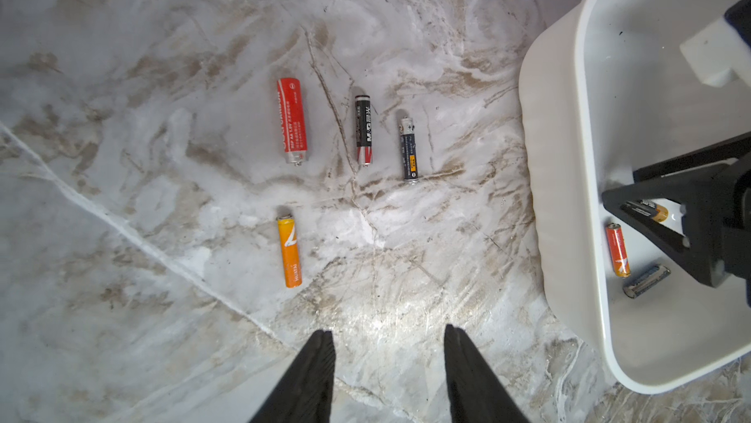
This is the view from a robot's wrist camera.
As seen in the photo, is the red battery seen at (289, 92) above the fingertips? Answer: Yes
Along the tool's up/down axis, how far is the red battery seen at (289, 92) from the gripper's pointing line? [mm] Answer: 60 mm up
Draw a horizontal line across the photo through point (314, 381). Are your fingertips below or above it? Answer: Above
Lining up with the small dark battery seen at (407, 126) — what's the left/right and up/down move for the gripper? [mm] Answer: 12 mm right, 37 mm up
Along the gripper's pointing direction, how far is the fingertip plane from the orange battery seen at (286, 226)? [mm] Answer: 84 mm
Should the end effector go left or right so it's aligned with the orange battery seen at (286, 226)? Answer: Left
